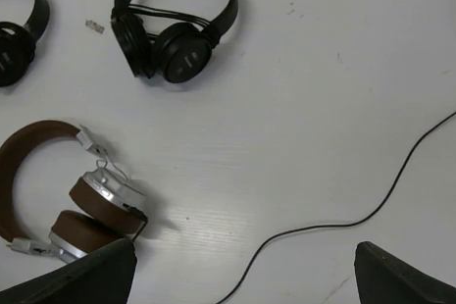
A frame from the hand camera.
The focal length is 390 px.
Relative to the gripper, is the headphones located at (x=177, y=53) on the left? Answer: Yes
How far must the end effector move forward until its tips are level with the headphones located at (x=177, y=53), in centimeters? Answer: 30.8cm.
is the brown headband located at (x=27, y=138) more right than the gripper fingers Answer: No
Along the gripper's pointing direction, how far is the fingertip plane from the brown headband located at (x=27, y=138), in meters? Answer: Approximately 0.271m.
